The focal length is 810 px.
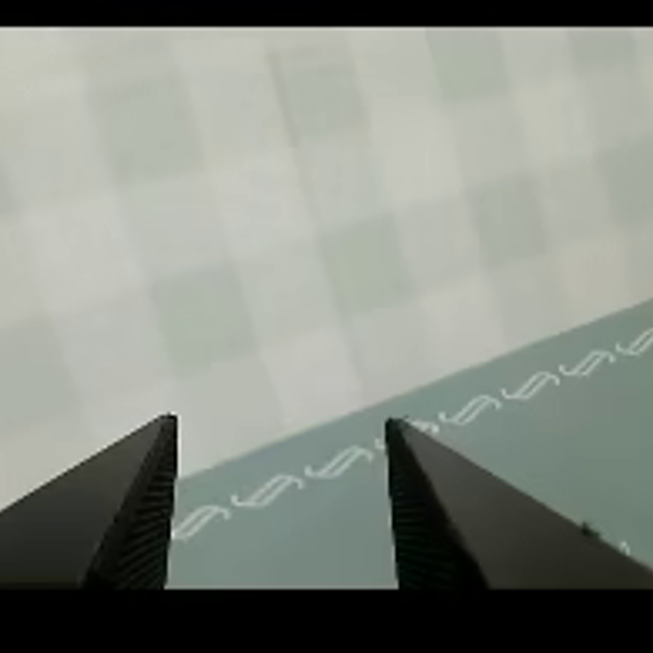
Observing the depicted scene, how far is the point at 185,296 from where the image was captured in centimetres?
33.5

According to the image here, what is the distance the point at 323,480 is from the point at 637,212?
0.704ft

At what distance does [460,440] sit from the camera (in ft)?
1.253

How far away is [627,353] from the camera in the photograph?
1.369ft

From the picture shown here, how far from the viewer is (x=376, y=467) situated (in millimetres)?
367

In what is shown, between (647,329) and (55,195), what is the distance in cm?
29.8

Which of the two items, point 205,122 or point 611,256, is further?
point 611,256

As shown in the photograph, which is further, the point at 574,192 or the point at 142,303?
the point at 574,192

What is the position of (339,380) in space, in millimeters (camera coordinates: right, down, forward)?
(6, 24, 361)

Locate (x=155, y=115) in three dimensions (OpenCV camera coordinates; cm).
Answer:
(-7.0, -8.7, 32.9)

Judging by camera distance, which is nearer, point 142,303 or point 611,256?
point 142,303

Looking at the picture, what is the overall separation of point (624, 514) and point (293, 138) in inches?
9.84

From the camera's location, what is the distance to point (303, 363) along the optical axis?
1.162 feet

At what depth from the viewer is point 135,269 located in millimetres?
327

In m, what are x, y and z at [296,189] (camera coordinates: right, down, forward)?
(-0.013, -0.060, 0.353)

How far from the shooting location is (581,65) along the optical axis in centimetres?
40.7

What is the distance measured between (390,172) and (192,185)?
3.63 inches

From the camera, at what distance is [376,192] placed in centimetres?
36.7

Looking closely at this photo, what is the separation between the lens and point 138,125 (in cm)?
32.7

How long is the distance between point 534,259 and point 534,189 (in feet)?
0.113

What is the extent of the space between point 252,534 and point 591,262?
0.702ft
